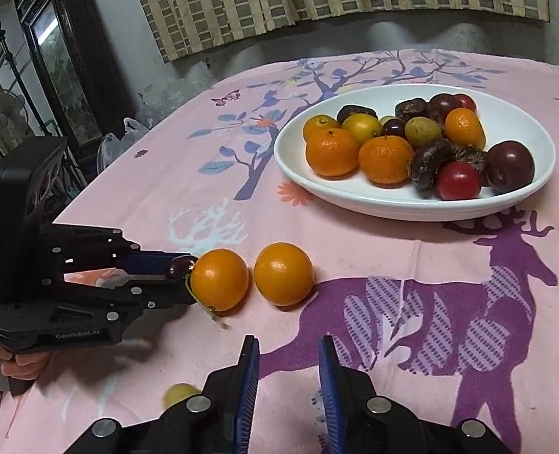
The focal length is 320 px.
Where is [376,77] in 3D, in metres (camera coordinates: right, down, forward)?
(0.148, -0.238, 0.441)

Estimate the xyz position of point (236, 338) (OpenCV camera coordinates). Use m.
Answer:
(-0.026, 0.065, 0.177)

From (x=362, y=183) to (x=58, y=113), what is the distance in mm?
1971

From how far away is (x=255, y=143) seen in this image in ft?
1.247

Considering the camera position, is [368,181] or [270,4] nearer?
[368,181]

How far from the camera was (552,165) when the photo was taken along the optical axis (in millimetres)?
160

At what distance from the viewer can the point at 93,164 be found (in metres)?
1.625

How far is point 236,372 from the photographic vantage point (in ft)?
0.296

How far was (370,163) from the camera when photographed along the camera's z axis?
228 mm

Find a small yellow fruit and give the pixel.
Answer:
(178, 393)

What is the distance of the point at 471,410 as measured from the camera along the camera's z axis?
0.340 ft

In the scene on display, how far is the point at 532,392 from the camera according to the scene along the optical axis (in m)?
0.096

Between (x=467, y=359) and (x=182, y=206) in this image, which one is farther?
(x=182, y=206)

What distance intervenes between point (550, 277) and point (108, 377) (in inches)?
11.65

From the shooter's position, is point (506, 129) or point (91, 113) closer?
point (506, 129)

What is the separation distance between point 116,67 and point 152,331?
165.8cm

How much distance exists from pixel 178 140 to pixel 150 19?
1012mm

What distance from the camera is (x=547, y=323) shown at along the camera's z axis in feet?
0.384
